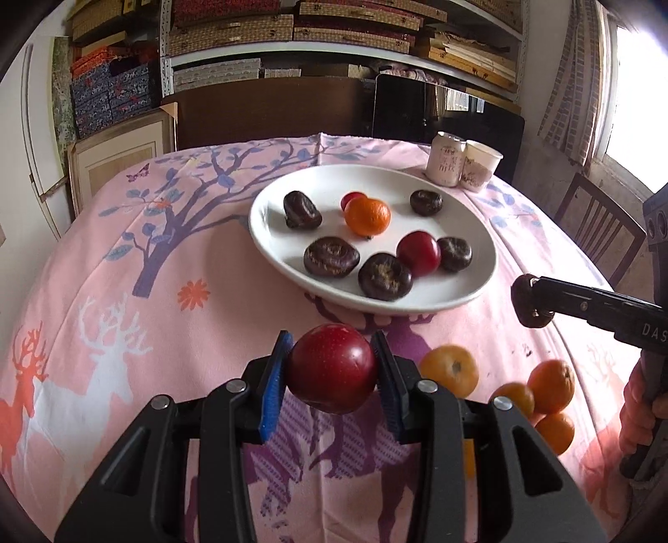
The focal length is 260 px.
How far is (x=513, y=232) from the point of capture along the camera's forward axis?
0.311 meters

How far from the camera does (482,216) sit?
1.100 feet

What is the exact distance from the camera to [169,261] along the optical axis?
0.224m

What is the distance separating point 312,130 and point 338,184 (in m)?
0.838

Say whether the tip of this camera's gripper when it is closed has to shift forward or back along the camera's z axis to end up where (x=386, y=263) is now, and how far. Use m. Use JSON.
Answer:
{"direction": "forward", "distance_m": 0.068}

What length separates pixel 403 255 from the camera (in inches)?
8.16

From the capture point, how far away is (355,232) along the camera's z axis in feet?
0.814

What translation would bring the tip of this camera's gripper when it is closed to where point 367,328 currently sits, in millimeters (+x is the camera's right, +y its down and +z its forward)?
(28, 6, 59)

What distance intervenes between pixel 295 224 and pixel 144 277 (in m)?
0.163

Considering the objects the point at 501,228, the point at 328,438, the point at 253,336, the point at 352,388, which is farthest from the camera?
the point at 501,228

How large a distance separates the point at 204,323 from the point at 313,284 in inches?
3.66

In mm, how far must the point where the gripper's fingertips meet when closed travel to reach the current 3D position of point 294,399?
52

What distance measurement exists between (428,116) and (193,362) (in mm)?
1243

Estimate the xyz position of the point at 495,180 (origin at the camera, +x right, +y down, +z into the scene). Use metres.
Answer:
(0.356, -0.203, 0.443)

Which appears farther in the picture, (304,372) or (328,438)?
(328,438)

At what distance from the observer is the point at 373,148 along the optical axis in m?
0.500

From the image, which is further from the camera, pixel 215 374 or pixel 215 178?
pixel 215 178

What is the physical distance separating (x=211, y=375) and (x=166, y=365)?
39 millimetres

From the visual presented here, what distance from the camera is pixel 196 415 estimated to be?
6.6 centimetres

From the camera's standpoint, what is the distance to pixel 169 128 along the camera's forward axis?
0.779 metres

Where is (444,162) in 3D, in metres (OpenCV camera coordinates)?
(0.193, -0.191, 0.374)

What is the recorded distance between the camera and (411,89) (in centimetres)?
85.6

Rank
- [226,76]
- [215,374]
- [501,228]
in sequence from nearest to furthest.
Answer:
[215,374] < [501,228] < [226,76]

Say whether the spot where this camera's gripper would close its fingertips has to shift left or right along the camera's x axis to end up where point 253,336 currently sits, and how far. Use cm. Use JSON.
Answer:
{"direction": "left", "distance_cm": 5.6}

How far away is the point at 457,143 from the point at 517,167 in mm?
1364

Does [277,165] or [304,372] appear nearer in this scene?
[304,372]

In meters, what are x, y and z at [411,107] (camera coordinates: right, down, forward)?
(0.357, -0.735, 0.913)
